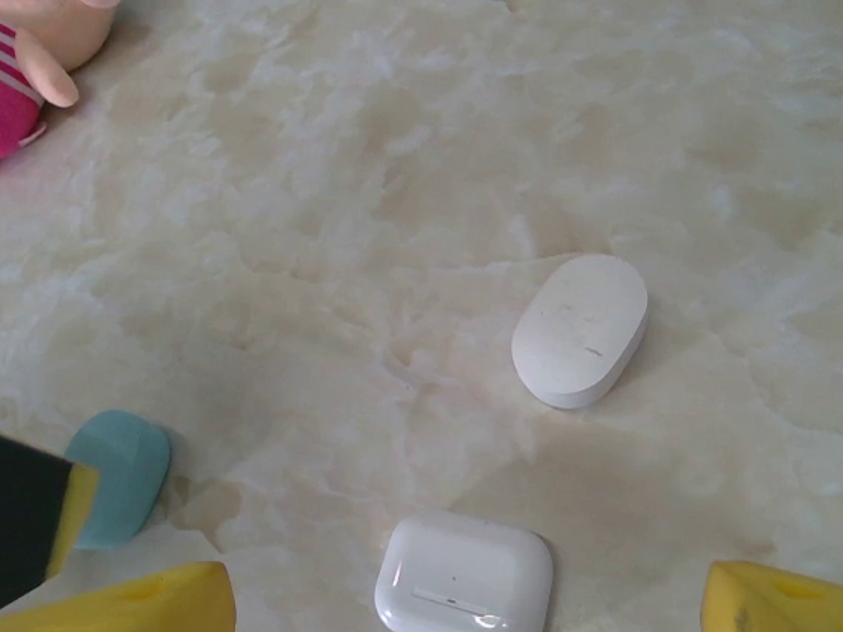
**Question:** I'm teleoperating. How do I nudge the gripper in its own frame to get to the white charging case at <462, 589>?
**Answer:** Left by 1 mm; down by 78 mm; forward by 75 mm

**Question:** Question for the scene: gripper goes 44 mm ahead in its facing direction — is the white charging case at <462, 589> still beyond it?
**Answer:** Yes

